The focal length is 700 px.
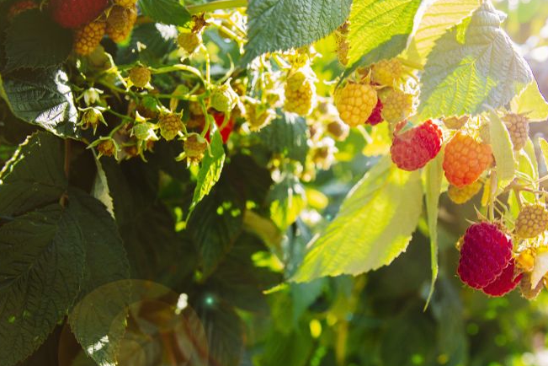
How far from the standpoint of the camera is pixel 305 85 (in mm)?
604

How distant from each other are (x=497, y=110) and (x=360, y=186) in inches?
6.9

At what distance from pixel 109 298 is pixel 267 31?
0.73 feet

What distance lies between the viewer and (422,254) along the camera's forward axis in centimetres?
127

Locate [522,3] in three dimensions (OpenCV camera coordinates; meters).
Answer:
(0.49, -0.35, 1.38)

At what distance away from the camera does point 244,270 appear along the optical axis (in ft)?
2.91

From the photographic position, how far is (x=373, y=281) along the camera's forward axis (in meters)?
1.44

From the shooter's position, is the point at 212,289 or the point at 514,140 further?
the point at 212,289

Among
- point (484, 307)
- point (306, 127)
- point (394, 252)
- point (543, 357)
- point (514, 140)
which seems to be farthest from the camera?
point (543, 357)

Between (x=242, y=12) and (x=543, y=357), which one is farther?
(x=543, y=357)

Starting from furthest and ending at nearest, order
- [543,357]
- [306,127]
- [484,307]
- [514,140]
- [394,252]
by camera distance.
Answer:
[543,357] → [484,307] → [306,127] → [394,252] → [514,140]

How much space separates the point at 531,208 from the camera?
50cm

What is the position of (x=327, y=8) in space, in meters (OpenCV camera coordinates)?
(0.03, -0.11, 0.45)

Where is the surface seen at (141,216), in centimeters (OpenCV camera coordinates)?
(-13, 3, 73)

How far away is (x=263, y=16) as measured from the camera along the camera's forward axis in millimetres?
423

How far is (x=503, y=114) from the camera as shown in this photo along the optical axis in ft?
1.65

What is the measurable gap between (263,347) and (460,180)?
0.79m

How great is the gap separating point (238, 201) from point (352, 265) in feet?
0.58

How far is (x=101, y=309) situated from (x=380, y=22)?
0.28m

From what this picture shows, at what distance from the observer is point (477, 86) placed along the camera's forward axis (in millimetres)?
437

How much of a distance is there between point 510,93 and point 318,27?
0.13 meters

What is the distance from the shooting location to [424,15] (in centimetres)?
49

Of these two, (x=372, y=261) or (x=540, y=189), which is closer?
(x=540, y=189)
